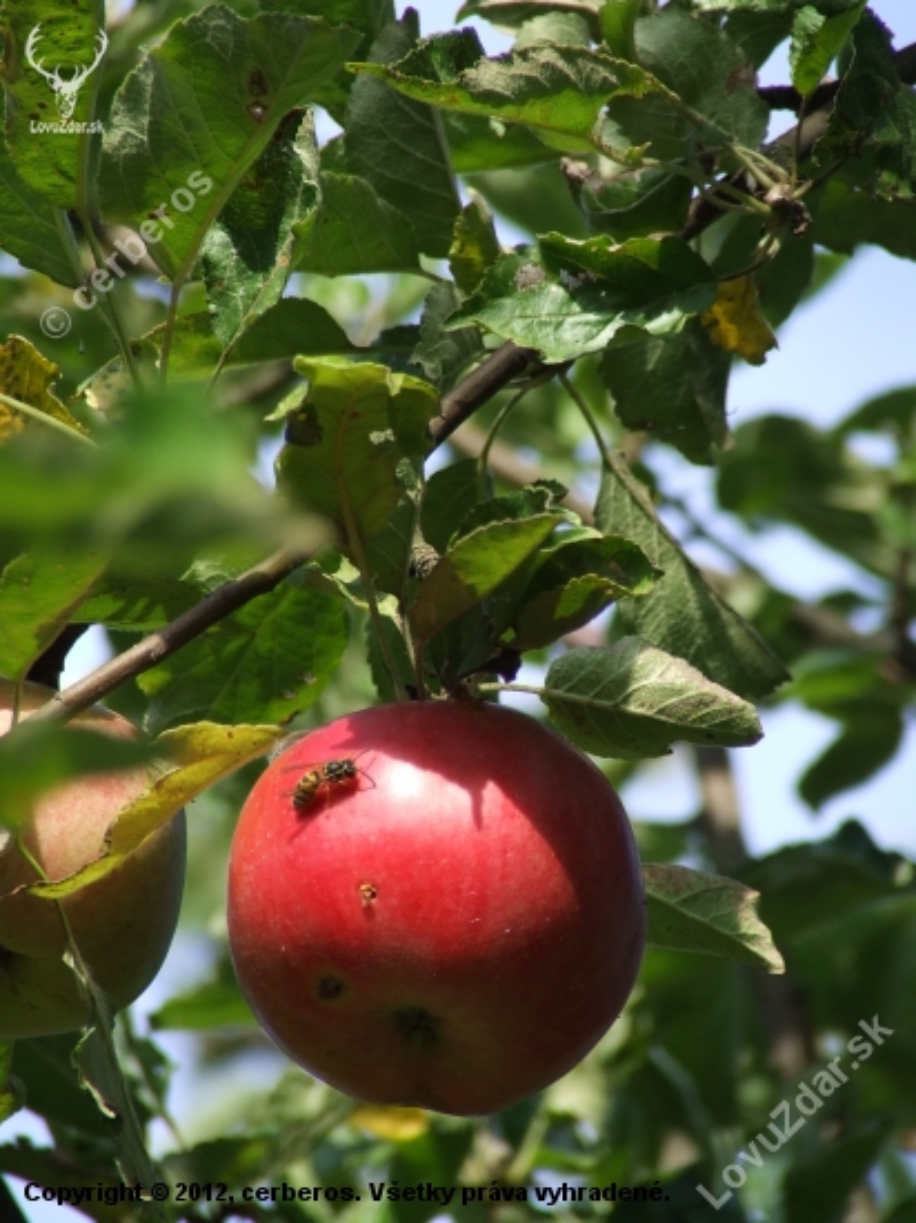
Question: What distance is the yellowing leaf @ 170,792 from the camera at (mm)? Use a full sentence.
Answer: The yellowing leaf @ 170,792 sits 408 mm from the camera.

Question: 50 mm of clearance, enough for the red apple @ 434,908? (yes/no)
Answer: No.

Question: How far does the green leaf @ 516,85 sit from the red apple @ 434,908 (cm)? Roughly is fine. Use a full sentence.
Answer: The straight-line distance between the red apple @ 434,908 and the green leaf @ 516,85 is 16 cm.

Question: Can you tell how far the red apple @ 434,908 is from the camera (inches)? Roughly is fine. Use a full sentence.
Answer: From the viewpoint of this photo, the red apple @ 434,908 is 15 in away.

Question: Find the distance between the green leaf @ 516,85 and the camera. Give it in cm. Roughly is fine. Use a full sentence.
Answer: From the viewpoint of this photo, the green leaf @ 516,85 is 44 cm away.

